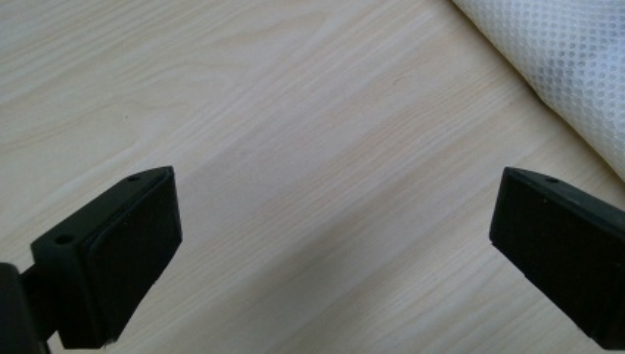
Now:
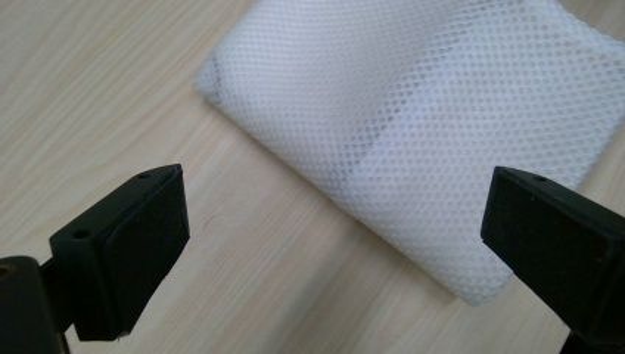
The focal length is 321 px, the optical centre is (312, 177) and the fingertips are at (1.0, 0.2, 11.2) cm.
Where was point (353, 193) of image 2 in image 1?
[564, 95]
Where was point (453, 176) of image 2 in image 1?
out of view
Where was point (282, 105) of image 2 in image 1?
out of view
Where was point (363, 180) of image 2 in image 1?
[580, 83]
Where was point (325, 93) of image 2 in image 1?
out of view
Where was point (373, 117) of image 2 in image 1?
[613, 22]
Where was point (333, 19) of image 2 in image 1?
out of view
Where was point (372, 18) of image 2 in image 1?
out of view
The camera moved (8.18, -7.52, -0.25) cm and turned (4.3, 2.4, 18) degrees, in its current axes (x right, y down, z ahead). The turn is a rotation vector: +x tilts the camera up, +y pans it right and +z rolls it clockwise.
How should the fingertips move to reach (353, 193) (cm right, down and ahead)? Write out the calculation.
Same point in image 1: (564, 95)
Lens distortion: small
With the camera's turn undone = (564, 95) rotated by (-4.3, -2.4, -18) degrees = (506, 54)
Disparity in x = 506 − 353 = 153 px
Pixels from centre = 506 − 312 = 194 px
Depth = (focal length × move right − pixels from centre × move ahead) / disparity = (321 × 8.18 − 194 × (-0.25)) / 153 = (2625.78 − (-48.5)) / 153 = 2674.28 / 153 = 17.5 cm
Right of the camera = (x − centre x) × depth / focal length = (353 − 312) × 17.5 / 321 = 2.2 cm
Down from the camera = (y − centre y) × depth / focal length = (193 − 177) × 17.5 / 321 = 0.9 cm
From the fingertips = (right, down, depth) − fingertips = (2.2, 0.9, 17.5) − (1.0, 0.2, 11.2) = (1.2, 0.7, 6.3) cm
Between the fingers? no
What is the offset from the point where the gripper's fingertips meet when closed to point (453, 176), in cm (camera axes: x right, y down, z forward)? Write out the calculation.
Same point in image 1: out of view, so can't triangulate
Depth ≈ 16.7 cm
Right of the camera = (x − centre x) × depth / focal length = (453 − 312) × 16.7 / 321 = 7.3 cm
Down from the camera = (y − centre y) × depth / focal length = (176 − 177) × 16.7 / 321 = -0.1 cm
From the fingertips = (right, down, depth) − fingertips = (7.3, -0.1, 16.7) − (1.0, 0.2, 11.2) = (6.3, -0.3, 5.5) cm
Between the fingers? no
